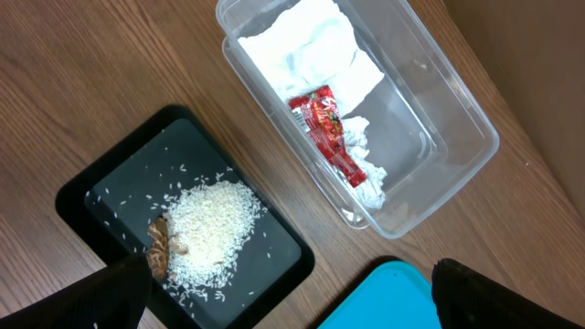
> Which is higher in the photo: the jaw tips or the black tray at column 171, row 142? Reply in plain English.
In the photo, the black tray at column 171, row 142 appears higher than the jaw tips.
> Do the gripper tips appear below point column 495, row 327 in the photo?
No.
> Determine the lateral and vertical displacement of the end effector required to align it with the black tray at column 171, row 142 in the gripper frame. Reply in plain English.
Move the gripper 15.9 cm left and 6.9 cm down.
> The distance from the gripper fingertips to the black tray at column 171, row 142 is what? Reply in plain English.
Approximately 33.5 cm.
